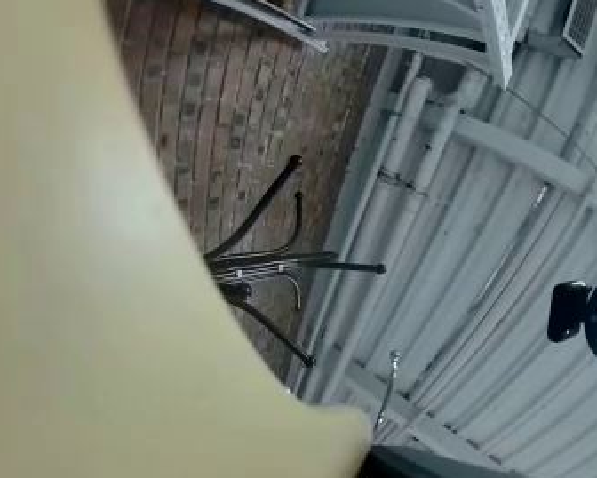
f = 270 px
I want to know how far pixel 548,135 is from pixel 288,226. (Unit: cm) Somewhere around 151 cm.
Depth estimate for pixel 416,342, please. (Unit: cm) 177 cm from the camera.
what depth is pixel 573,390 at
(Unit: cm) Close to 102 cm.
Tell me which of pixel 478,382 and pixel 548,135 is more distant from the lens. Pixel 478,382 is deeper.
